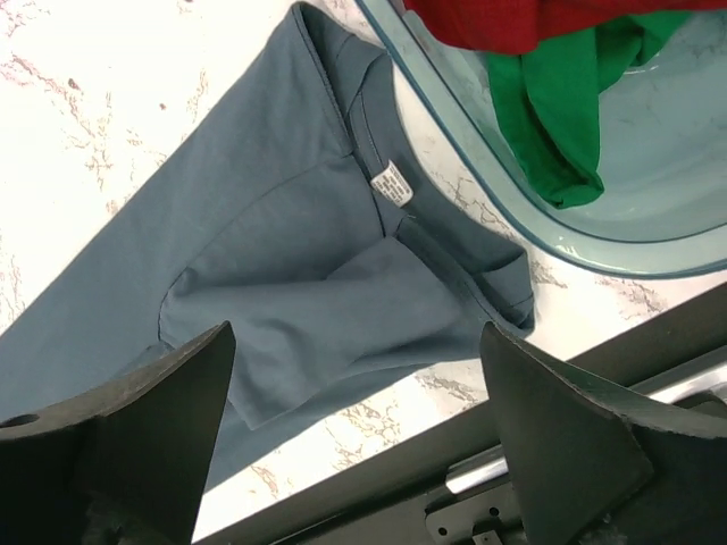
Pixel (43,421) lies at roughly 2.9 inches from the camera.
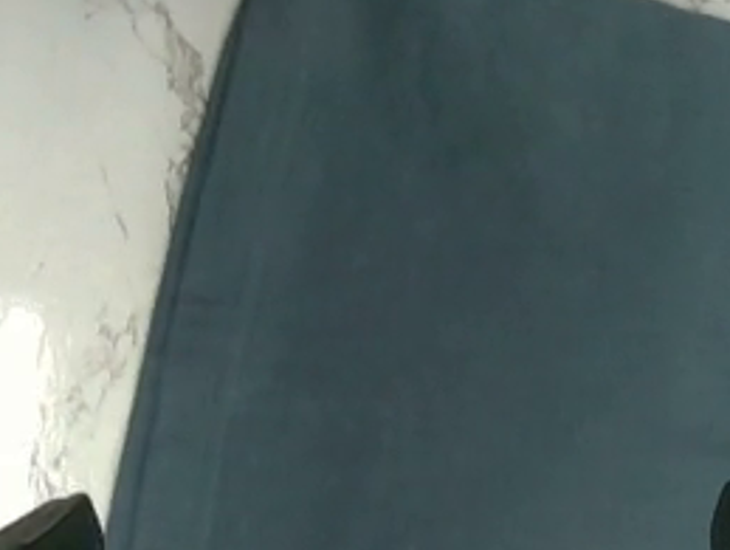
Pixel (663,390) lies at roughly 13.7 inches from the camera.
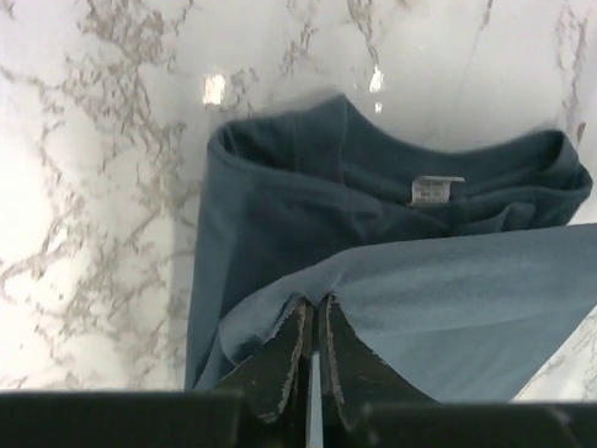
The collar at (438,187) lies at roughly 10.7 inches from the camera.
